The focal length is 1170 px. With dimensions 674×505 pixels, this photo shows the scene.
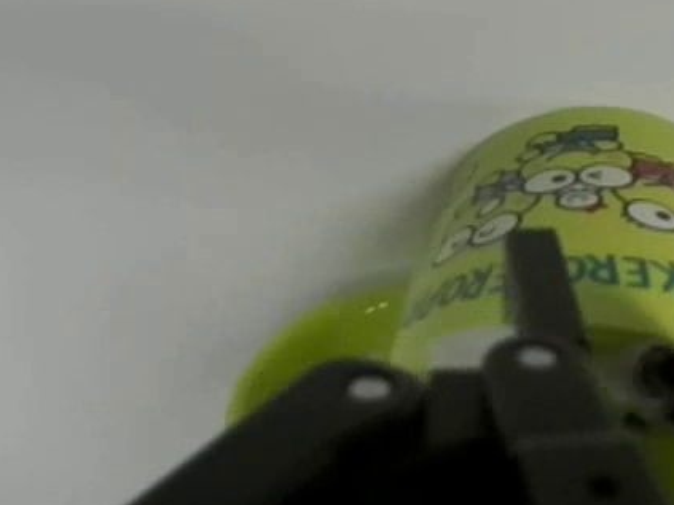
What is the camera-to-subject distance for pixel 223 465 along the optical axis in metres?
0.110

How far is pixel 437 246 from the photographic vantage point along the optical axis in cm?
24.2

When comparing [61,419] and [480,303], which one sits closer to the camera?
[480,303]

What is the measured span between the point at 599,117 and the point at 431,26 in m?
0.044

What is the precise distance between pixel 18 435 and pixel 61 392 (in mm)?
24

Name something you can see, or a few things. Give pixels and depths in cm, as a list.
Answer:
- pen (665, 371): 18.1 cm

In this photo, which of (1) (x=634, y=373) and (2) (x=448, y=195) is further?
(2) (x=448, y=195)

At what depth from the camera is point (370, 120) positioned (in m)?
0.281

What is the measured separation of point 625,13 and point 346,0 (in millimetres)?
63

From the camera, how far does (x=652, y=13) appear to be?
0.828ft

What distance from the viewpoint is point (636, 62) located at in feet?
0.851

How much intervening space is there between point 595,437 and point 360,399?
0.025 meters

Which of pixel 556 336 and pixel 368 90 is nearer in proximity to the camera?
pixel 556 336

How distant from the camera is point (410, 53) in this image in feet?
0.886

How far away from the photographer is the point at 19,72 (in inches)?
11.61

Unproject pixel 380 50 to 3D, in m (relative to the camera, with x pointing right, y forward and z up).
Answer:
(0.010, 0.271, 0.048)

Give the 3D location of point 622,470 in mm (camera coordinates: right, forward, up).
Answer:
(25, 100, -19)

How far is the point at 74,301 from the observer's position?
32.9 cm
